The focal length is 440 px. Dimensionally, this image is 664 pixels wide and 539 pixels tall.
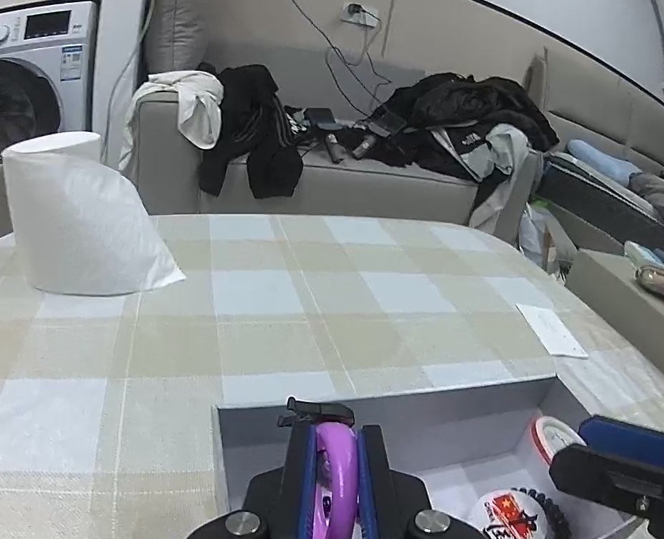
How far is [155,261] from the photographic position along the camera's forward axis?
1.177ft

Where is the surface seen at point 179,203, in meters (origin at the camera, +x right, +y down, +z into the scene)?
(-0.418, -0.189, 1.149)

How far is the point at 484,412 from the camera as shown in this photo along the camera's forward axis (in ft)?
0.685

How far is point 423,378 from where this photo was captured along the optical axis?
0.979 feet

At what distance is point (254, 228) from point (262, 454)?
352 millimetres

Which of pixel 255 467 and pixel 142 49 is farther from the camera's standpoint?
pixel 142 49

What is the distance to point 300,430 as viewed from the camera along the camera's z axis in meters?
0.106

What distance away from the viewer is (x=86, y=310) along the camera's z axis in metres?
0.306

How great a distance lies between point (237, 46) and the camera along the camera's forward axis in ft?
5.110

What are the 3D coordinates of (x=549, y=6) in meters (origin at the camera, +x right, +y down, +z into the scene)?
(1.193, -1.529, 1.914)

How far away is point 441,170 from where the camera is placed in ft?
4.768

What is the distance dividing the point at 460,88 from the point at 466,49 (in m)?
0.636

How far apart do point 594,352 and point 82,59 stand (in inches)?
55.25

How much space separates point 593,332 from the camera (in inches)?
16.14

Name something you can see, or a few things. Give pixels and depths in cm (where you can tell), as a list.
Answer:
- purple bangle (335, 493)
- white tissue roll (76, 217): 30.5 cm
- grey open box (389, 412): 18.7 cm

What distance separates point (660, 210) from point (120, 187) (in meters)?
1.986

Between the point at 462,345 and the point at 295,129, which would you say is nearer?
the point at 462,345
